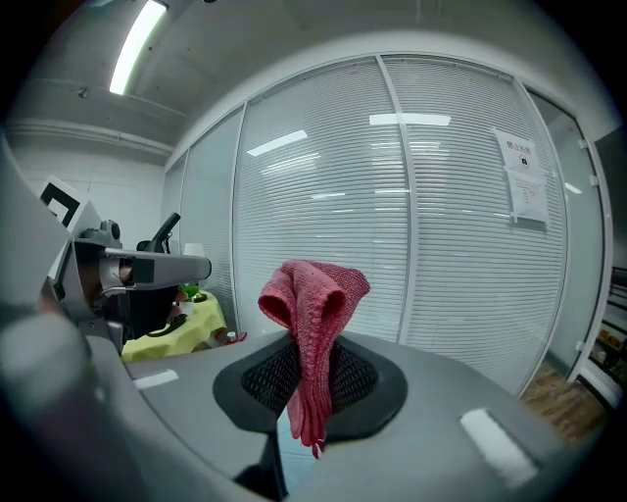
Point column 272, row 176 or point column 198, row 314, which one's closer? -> point column 198, row 314
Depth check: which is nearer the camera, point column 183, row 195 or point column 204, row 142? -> point column 204, row 142
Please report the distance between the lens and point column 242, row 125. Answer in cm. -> approx. 101.1 cm
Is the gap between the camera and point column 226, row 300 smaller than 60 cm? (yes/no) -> no
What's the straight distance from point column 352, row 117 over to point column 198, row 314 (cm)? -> approx. 144.2 cm
